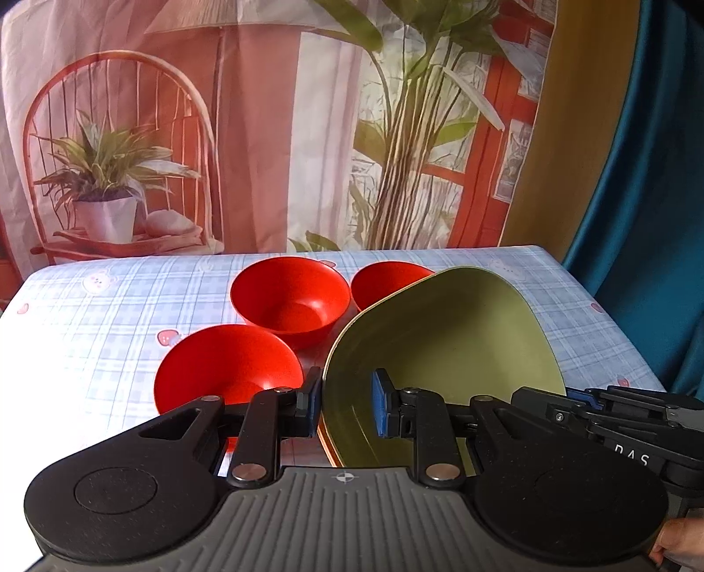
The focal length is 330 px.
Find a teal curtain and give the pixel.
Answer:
(651, 220)

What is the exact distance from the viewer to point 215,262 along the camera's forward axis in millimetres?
418

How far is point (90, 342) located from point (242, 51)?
398 mm

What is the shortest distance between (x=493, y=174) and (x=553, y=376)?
41.9 centimetres

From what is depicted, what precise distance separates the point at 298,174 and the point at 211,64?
8.40 inches

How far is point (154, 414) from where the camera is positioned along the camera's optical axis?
235mm

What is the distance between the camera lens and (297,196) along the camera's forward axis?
1.606 ft

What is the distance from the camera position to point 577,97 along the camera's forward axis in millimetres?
392

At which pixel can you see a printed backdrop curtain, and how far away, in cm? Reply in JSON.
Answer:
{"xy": [264, 132], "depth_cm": 41.4}

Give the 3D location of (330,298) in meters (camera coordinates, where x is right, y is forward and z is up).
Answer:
(-0.015, 0.342, -0.004)

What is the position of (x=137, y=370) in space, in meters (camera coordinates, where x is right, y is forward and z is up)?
(-0.197, 0.265, -0.072)

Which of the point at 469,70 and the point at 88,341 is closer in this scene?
the point at 88,341

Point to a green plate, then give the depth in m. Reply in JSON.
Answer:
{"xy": [440, 343], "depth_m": 0.190}

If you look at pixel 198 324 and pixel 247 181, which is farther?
pixel 247 181

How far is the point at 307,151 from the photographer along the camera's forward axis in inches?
17.46

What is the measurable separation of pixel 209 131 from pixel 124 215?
0.668ft

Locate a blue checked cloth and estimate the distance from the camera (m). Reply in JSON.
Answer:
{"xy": [110, 317], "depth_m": 0.310}

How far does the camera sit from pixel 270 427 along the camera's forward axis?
0.08 metres

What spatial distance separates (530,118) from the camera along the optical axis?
41.6cm

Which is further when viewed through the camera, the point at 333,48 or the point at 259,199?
the point at 259,199

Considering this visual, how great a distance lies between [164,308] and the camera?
33.4 cm
